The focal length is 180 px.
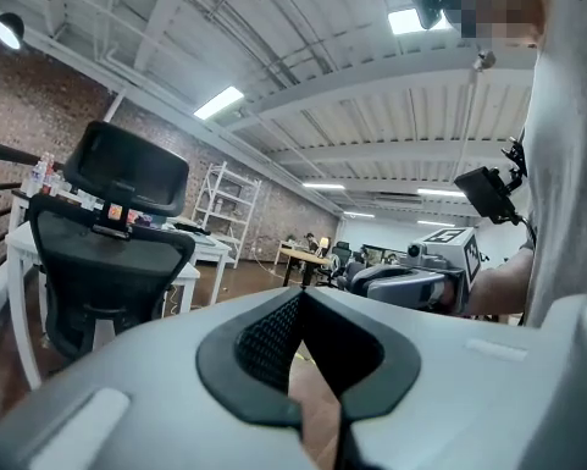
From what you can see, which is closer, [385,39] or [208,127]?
[385,39]

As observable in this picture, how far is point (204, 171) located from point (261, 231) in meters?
2.215

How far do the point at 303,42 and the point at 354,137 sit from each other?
1907 mm

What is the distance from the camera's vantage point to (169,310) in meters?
1.589

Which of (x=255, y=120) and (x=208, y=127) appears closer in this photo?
(x=255, y=120)

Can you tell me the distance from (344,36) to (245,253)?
4726 millimetres

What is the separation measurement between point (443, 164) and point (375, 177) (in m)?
1.771

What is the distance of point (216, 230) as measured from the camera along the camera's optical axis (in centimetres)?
401.9

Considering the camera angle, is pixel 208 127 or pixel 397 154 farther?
pixel 208 127

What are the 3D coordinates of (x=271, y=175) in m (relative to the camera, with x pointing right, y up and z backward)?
(-0.599, 1.593, -4.732)

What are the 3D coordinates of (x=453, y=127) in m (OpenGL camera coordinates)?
(2.258, 1.413, -1.785)

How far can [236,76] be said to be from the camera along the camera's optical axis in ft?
6.445

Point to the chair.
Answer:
(109, 260)

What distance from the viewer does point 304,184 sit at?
4773 millimetres

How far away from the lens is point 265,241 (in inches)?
207.08

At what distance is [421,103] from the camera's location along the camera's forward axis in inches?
64.00

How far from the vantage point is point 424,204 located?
13.582 ft

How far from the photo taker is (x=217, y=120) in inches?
121.27
